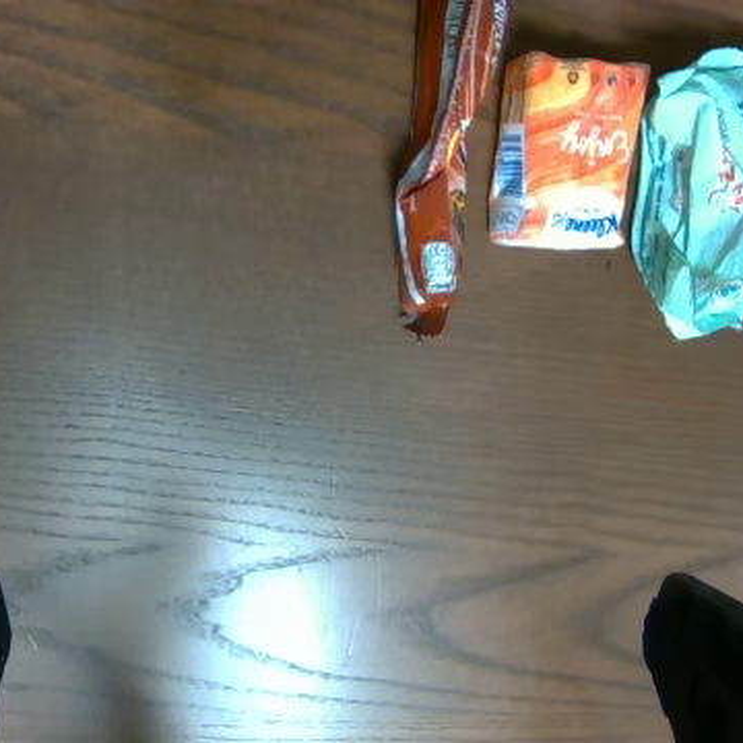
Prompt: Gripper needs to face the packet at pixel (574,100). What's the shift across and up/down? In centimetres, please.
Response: Right: 9.6 cm; up: 5.4 cm.

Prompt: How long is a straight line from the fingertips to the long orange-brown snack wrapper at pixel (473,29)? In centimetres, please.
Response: 22.4 cm.

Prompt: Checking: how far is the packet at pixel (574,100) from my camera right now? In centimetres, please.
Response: 25.7 cm.

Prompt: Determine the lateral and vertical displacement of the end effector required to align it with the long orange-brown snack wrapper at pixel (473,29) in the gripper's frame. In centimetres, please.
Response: Right: 5.4 cm; up: 7.8 cm.

